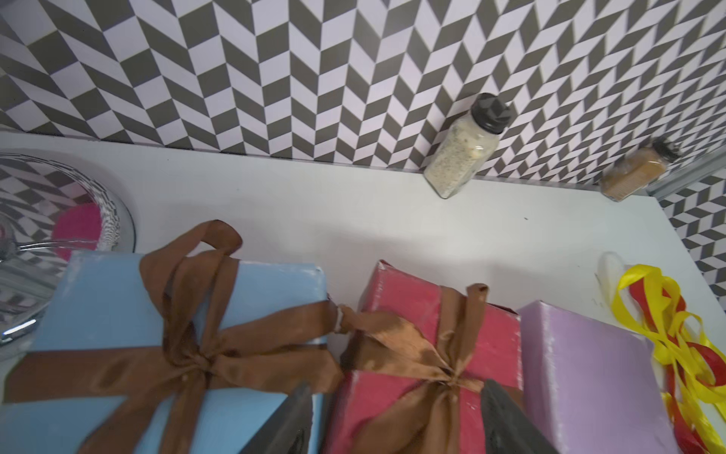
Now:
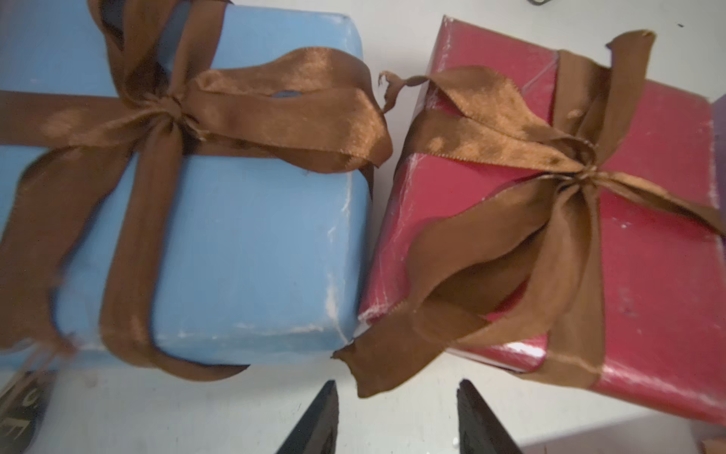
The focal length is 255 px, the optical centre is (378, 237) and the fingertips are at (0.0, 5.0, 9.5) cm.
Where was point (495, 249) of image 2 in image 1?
[400, 441]
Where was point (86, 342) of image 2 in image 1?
out of view
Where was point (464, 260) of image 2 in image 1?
[382, 451]
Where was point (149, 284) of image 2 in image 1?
out of view
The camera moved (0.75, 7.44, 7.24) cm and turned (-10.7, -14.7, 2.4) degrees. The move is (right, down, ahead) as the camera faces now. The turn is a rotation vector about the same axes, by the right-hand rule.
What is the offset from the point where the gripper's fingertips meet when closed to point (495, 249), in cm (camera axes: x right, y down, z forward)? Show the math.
Same point in image 1: (400, 441)
Lens distortion: small, but non-square pixels can throw off triangulation
Estimated depth ≈ 8.7 cm
Right of the camera = (x - centre x) * depth / focal length = (495 - 378) * 8.7 / 255 = 4.0 cm
Down from the camera = (y - centre y) * depth / focal length = (249 - 237) * 8.7 / 255 = 0.4 cm
From the fingertips = (right, down, depth) - fingertips = (4.0, 0.4, 8.7) - (0.0, 5.0, 9.5) = (4.0, -4.6, -0.8) cm
Between the fingers? no
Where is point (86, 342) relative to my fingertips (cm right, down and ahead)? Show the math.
Same point in image 1: out of view, so can't triangulate
Estimated depth ≈ 8.0 cm
Right of the camera ≈ -9.3 cm
Down from the camera ≈ 3.1 cm
From the fingertips = (right, down, depth) - fingertips = (-9.3, 3.1, 8.0) - (0.0, 5.0, 9.5) = (-9.3, -1.9, -1.5) cm
Between the fingers? no
